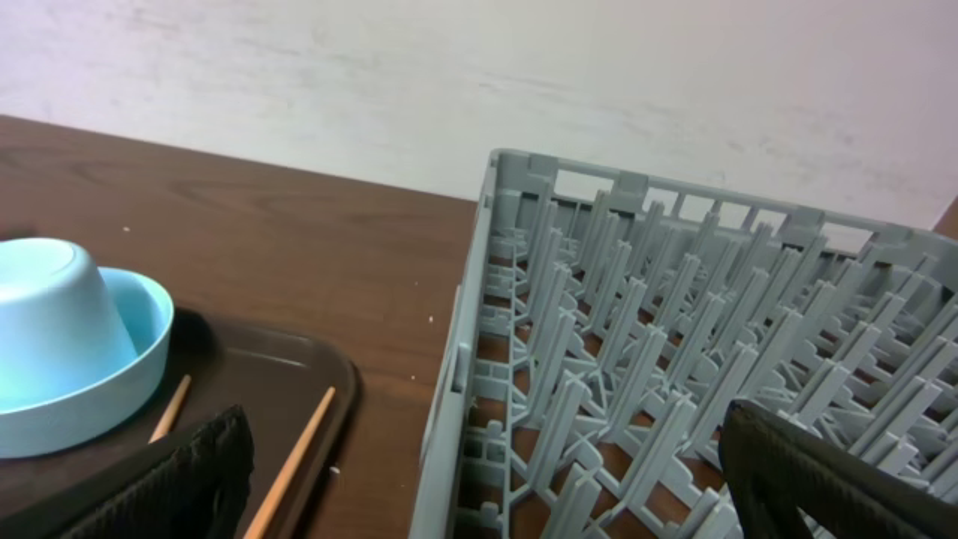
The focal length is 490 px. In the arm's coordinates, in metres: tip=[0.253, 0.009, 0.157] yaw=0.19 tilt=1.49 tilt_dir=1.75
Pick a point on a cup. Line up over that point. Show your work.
Cup: at (65, 337)
Where the gripper would land: below the picture
Gap right in the picture ~ -0.189 m
Gap up in the picture ~ 0.121 m
Picture right, in the arm's axes = (cos(yaw), sin(yaw)) = (cos(0.19), sin(0.19)) = (0.982, 0.189)
Picture up, in the arm's axes = (-sin(yaw), cos(yaw)) = (-0.189, 0.982)
Move = gap right * picture right + gap up * picture up = -0.189 * (0.982, 0.189) + 0.121 * (-0.189, 0.982) = (-0.208, 0.083) m
Goal = tip + move = (0.253, 0.009) + (-0.208, 0.083) = (0.045, 0.092) m
Length of the move = sqrt((-0.208)**2 + 0.083**2) = 0.224 m
Lined up to begin with (within 0.02 m)? 0.224 >= 0.02, so no
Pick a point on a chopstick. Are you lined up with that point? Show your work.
Chopstick: at (264, 514)
Where the gripper would land: below the picture
Gap right in the picture ~ -0.081 m
Gap up in the picture ~ 0.080 m
Picture right, in the arm's axes = (cos(yaw), sin(yaw)) = (cos(0.19), sin(0.19)) = (0.982, 0.189)
Picture up, in the arm's axes = (-sin(yaw), cos(yaw)) = (-0.189, 0.982)
Move = gap right * picture right + gap up * picture up = -0.081 * (0.982, 0.189) + 0.080 * (-0.189, 0.982) = (-0.095, 0.063) m
Goal = tip + move = (0.253, 0.009) + (-0.095, 0.063) = (0.158, 0.072) m
Length of the move = sqrt((-0.095)**2 + 0.063**2) = 0.114 m
Lined up (within 0.02 m)? 0.114 >= 0.02, so no
